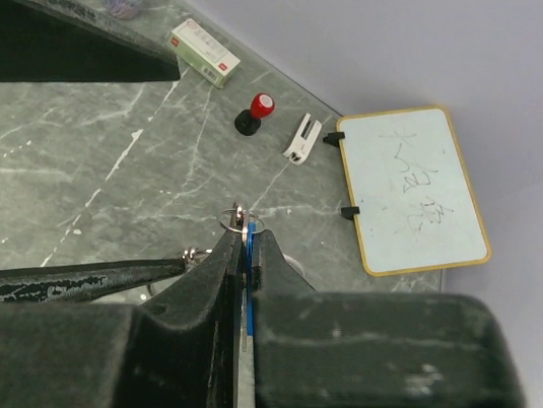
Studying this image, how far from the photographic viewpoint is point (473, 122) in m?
0.735

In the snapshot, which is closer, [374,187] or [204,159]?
[204,159]

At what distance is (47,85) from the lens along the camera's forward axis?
1.719ft

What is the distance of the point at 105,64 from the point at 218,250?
74 millimetres

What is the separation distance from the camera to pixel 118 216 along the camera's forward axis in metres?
0.511

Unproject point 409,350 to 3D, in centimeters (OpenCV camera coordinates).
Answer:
(1.1, 1.2, 3.2)

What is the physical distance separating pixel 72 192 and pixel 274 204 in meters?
0.294

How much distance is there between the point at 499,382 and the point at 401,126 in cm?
75.8

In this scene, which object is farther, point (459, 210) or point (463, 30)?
point (459, 210)

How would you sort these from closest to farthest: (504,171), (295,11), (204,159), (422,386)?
(422,386) → (204,159) → (295,11) → (504,171)

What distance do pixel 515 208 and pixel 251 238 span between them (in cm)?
81.8

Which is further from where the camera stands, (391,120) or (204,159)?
(391,120)

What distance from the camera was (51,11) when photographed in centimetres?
10.9

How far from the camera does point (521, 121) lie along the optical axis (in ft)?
2.287

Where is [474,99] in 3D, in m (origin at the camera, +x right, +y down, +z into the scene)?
(0.360, -0.185, 0.701)

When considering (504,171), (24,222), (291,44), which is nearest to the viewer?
(24,222)

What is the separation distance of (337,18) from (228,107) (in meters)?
0.239

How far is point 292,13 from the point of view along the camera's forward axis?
0.686 m

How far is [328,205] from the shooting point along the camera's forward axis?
2.298ft

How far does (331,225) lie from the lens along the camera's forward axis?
2.255 ft

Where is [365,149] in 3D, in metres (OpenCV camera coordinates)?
(0.172, -0.099, 0.726)

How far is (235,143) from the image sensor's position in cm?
64.8

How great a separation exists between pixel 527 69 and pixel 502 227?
31.2 cm
